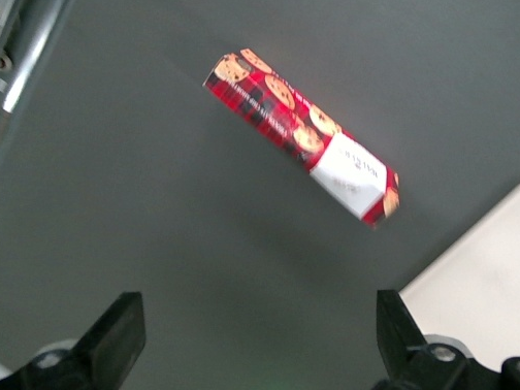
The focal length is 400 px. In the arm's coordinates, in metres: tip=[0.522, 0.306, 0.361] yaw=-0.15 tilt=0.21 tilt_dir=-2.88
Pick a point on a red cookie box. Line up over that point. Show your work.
Red cookie box: pixel (302, 134)
Where the gripper would land: (323, 150)
Gap right in the image: about -0.022 m
Gap up in the image: about 0.017 m
Image right, in the arm's axes = (cos(yaw), sin(yaw)) = (cos(-0.15), sin(-0.15)) = (0.989, -0.149)
Image up, in the arm's axes = (-sin(yaw), cos(yaw)) = (0.149, 0.989)
Move = gap right * image right + gap up * image up = -0.022 * (0.989, -0.149) + 0.017 * (0.149, 0.989) = (-0.019, 0.020) m
Goal = tip + move = (0.522, 0.306) + (-0.019, 0.020) = (0.503, 0.326) m
Length of the move = sqrt((-0.019)^2 + 0.020^2) = 0.028 m
Lined up already (within 0.02 m)? 0.028 >= 0.02, so no
